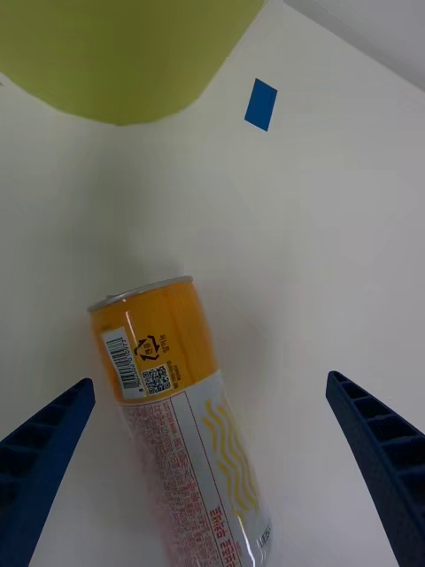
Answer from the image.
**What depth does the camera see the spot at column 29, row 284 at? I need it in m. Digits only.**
0.176

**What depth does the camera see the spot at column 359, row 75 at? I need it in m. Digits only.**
0.294

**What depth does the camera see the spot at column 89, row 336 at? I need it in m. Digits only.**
0.183

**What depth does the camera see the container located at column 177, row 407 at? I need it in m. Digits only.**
0.142

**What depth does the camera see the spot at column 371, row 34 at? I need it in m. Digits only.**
0.295

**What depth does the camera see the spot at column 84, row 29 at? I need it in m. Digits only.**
0.140

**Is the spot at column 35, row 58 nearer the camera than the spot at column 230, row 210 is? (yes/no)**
yes

